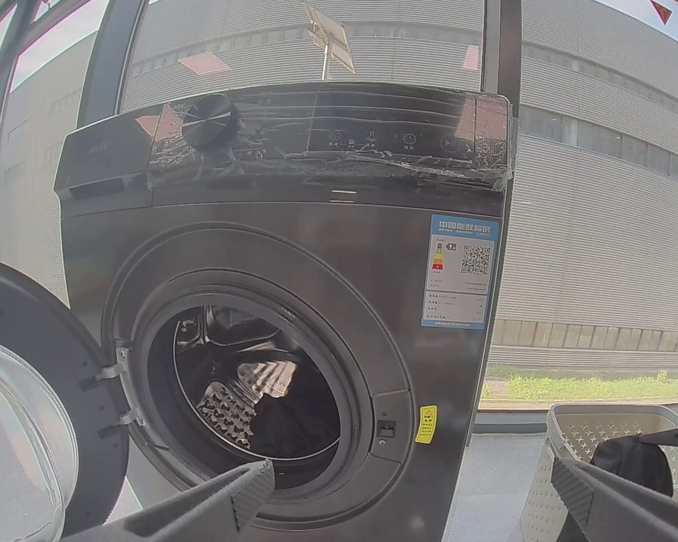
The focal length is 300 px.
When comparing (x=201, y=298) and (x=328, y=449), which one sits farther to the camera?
(x=328, y=449)

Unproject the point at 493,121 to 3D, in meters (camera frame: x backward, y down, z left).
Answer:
(-0.243, -0.147, -0.138)

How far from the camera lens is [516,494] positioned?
1.947ft

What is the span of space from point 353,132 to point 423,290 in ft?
0.536

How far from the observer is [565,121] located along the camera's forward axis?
2.296 ft

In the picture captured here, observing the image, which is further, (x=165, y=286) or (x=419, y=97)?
(x=165, y=286)

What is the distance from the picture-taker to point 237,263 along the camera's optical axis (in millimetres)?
322

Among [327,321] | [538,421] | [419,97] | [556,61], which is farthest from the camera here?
[538,421]

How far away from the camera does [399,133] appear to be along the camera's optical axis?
26.0 cm

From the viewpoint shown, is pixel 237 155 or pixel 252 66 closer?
pixel 237 155

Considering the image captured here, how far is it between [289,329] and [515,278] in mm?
788

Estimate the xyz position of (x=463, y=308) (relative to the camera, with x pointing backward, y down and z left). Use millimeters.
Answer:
(-275, 36, -122)

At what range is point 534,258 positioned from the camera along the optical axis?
2.630ft

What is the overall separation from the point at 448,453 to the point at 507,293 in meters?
0.698

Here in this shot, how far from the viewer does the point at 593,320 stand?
779mm

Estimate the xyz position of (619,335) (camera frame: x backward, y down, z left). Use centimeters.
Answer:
(-76.9, 21.1, -102.7)

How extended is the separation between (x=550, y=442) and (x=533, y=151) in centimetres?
80.6

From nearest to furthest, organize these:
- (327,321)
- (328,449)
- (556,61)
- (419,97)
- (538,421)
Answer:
1. (419,97)
2. (327,321)
3. (328,449)
4. (556,61)
5. (538,421)

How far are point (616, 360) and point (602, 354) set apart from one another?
88 millimetres

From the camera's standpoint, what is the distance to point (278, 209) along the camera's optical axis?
297mm

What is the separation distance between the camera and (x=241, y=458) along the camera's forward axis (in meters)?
0.441

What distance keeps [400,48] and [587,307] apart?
1.065 metres

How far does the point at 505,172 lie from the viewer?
241 millimetres
